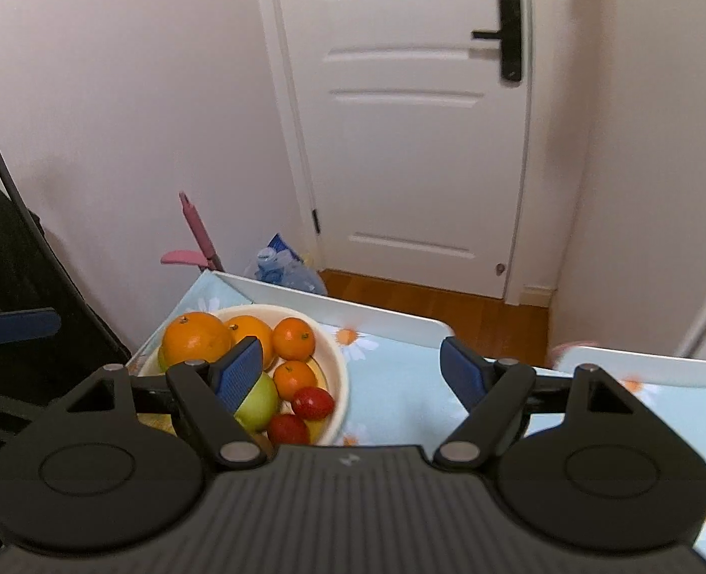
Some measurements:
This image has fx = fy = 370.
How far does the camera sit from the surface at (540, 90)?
0.845 metres
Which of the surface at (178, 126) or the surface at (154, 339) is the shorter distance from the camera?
the surface at (154, 339)
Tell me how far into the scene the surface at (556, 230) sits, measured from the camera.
1.120 metres
